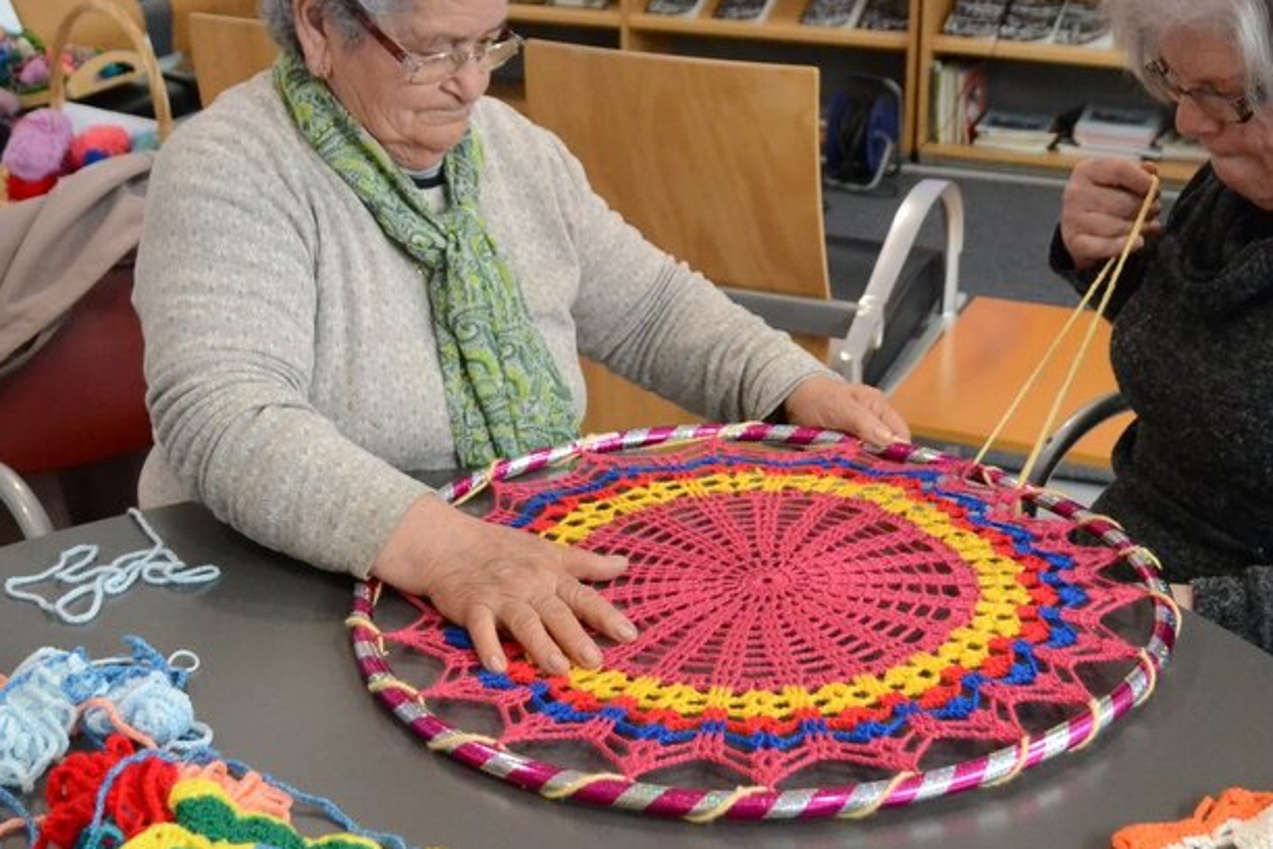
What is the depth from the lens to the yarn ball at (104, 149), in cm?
310.4
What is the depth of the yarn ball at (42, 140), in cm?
305.5
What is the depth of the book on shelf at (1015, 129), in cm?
540.6
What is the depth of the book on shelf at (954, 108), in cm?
538.7
